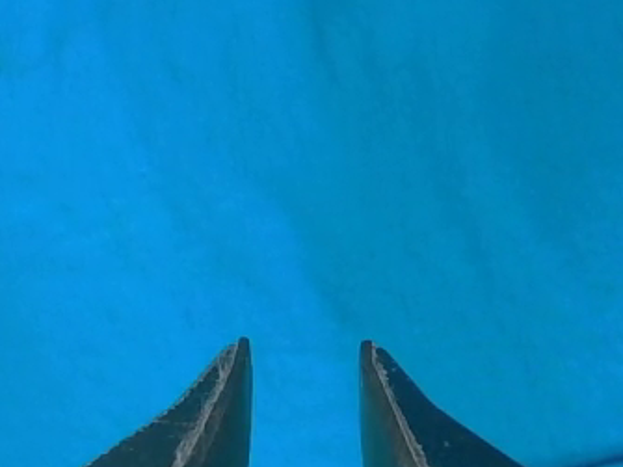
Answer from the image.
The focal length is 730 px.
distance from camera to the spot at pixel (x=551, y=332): 222 millimetres
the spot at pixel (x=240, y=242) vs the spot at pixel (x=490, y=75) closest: the spot at pixel (x=490, y=75)
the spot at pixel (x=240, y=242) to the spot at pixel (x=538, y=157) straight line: 107 millimetres
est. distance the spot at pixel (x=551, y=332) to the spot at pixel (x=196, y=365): 133 millimetres
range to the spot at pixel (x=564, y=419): 223 millimetres
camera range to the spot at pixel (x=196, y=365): 280 millimetres
